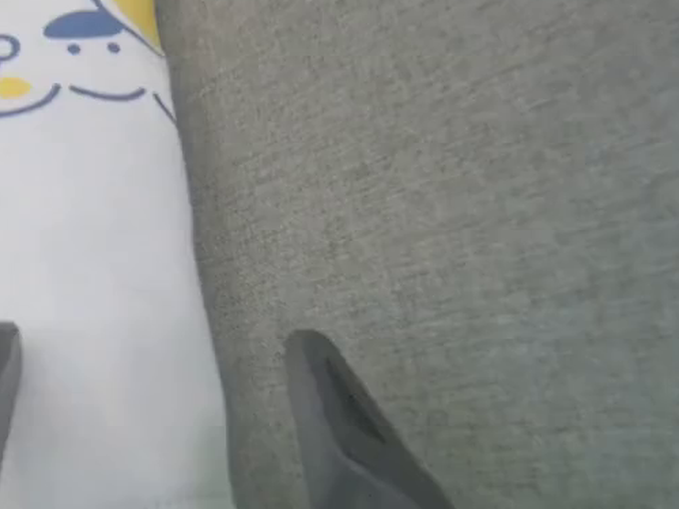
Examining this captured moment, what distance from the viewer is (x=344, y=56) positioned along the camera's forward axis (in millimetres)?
144

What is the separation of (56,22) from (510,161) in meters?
0.097

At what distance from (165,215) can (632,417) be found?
0.279 feet

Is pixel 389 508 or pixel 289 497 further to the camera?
pixel 289 497

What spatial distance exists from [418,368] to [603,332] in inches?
1.08

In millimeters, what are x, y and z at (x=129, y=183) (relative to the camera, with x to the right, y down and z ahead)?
(-41, -15, 132)

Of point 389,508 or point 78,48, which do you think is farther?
point 78,48

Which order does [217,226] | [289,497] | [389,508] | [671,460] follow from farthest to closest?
[217,226] > [289,497] > [671,460] > [389,508]

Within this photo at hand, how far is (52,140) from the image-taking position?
127 millimetres

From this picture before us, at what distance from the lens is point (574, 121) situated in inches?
4.75

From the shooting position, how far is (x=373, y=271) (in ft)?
0.429

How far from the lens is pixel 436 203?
12.8 centimetres

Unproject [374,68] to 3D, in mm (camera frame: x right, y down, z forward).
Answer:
(6, -36, 139)

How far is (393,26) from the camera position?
139 millimetres

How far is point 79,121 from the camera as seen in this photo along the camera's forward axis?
0.132 m

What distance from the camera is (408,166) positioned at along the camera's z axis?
0.432ft

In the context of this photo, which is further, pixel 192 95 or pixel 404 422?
pixel 192 95

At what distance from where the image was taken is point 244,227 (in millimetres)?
148

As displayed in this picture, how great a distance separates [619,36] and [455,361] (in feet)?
0.184

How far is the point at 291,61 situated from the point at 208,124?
2.5 cm

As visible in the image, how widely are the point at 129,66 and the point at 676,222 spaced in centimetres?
10.3

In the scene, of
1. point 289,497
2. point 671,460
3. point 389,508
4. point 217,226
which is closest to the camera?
point 389,508

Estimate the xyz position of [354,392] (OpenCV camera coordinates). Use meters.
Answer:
(0.002, 0.019, 0.096)
